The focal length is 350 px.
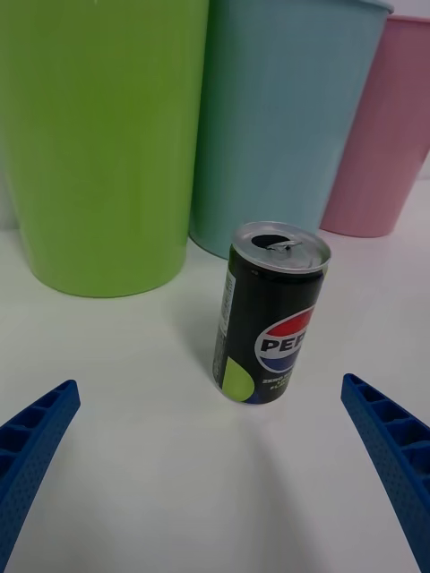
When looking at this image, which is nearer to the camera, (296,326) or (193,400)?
(296,326)

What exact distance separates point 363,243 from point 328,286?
0.418 feet

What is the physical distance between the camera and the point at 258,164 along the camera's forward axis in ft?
0.999

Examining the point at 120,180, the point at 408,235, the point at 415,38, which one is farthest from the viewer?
the point at 408,235

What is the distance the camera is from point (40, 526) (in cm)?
15.6

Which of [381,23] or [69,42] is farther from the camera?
[381,23]

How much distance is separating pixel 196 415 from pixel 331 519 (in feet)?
0.287

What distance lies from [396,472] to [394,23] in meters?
0.385

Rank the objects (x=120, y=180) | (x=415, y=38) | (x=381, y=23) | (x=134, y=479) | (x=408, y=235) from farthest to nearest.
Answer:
(x=408, y=235)
(x=415, y=38)
(x=381, y=23)
(x=120, y=180)
(x=134, y=479)

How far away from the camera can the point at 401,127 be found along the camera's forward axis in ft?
1.212

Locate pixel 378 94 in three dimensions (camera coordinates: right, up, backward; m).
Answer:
(0.167, 0.197, -0.354)

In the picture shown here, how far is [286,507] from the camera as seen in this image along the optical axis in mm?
171

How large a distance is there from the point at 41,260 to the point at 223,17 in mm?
234

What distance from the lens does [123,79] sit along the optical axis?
0.678ft

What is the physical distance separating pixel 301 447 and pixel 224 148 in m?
0.243

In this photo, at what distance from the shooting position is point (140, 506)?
0.166 meters

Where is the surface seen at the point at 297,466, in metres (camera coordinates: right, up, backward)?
(0.045, -0.096, -0.189)

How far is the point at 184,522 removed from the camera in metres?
0.162

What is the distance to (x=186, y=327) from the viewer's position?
27.8 cm

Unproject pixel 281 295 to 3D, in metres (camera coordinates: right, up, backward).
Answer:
(0.033, -0.004, -0.171)

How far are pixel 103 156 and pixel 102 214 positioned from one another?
4.1 centimetres

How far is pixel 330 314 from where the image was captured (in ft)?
1.016

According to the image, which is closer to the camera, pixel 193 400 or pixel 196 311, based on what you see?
pixel 193 400
